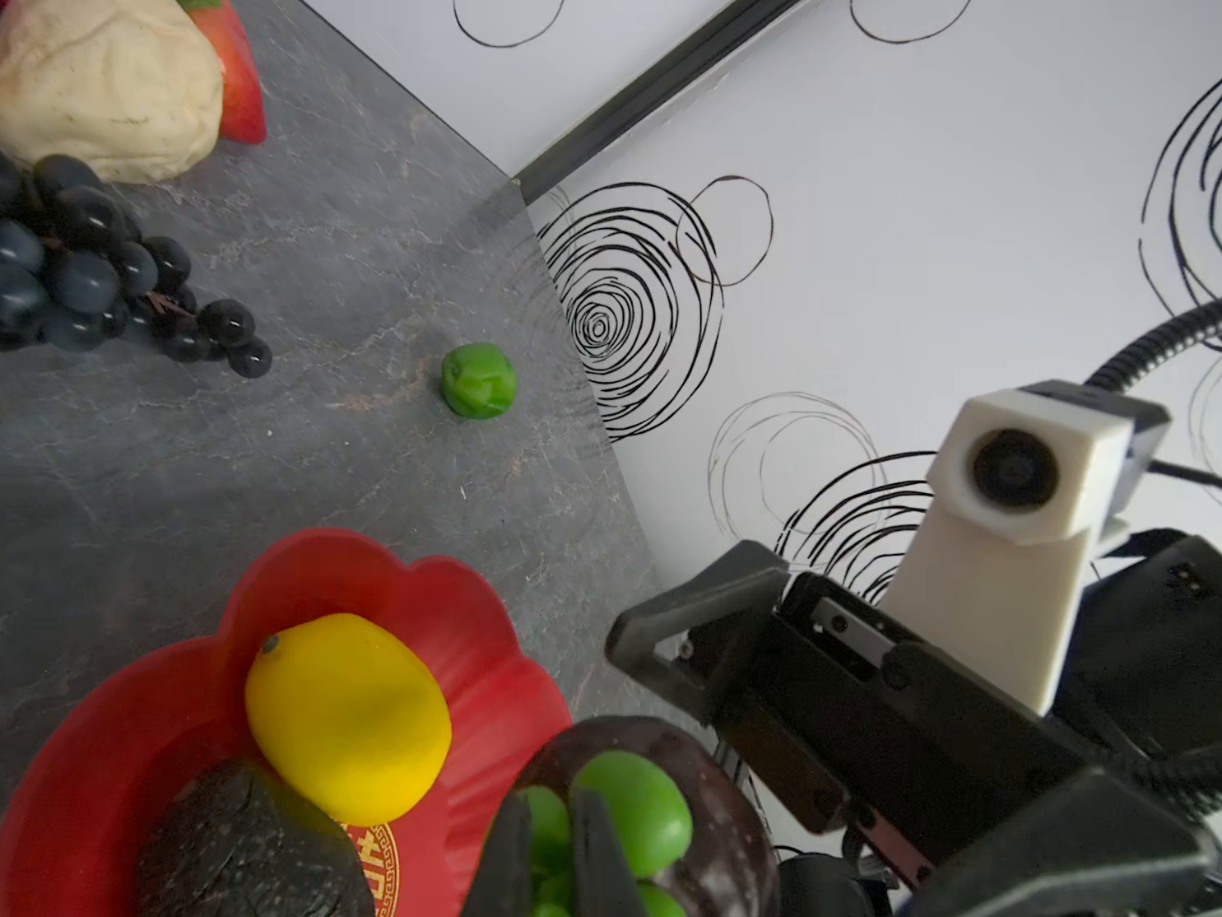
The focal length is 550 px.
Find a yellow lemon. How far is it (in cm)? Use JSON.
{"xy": [346, 707], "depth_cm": 18.7}
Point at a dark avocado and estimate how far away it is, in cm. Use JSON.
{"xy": [258, 913], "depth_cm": 15.0}
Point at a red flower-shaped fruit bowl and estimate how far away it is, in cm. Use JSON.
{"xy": [160, 721], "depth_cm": 16.5}
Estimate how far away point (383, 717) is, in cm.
19.3
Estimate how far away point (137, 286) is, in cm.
20.4
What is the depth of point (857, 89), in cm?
61.9
